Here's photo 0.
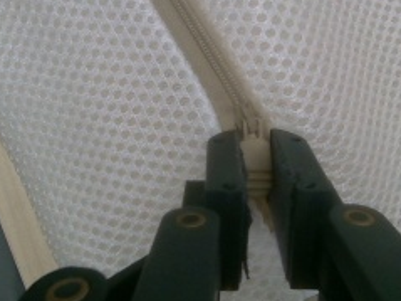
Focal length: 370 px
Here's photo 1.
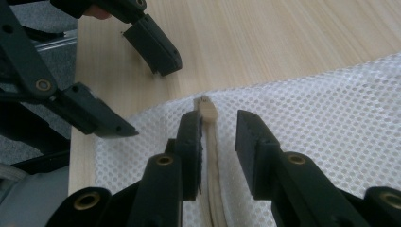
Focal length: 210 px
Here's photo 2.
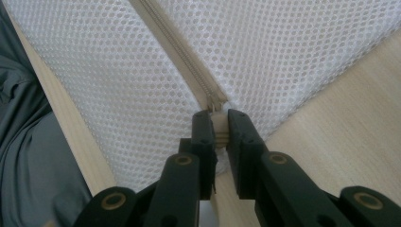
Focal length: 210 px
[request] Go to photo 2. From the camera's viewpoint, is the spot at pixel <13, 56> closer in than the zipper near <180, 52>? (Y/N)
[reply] N
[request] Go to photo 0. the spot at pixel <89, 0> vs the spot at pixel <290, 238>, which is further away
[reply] the spot at pixel <89, 0>
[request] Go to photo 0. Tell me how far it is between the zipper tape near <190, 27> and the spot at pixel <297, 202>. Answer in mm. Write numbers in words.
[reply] sixty millimetres
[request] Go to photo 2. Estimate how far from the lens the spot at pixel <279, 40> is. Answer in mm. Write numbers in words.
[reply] one hundred eighteen millimetres
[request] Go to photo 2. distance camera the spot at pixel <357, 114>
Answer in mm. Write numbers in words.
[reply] one hundred twenty-five millimetres
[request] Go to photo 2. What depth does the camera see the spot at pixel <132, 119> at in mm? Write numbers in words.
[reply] ninety-eight millimetres
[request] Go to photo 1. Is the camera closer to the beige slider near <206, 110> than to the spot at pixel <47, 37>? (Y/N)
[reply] Y
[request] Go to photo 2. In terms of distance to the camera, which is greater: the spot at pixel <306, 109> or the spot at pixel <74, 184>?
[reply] the spot at pixel <74, 184>
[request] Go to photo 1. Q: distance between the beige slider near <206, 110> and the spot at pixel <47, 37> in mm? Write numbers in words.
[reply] nine hundred eighty-two millimetres
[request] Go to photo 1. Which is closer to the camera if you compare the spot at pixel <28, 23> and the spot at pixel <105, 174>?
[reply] the spot at pixel <105, 174>
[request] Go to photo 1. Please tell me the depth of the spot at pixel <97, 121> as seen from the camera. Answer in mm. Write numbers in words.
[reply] ninety-five millimetres
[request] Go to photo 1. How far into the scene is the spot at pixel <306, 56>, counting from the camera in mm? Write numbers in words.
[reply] one hundred forty-seven millimetres
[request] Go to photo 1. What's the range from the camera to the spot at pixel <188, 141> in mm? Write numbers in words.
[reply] seventy-four millimetres
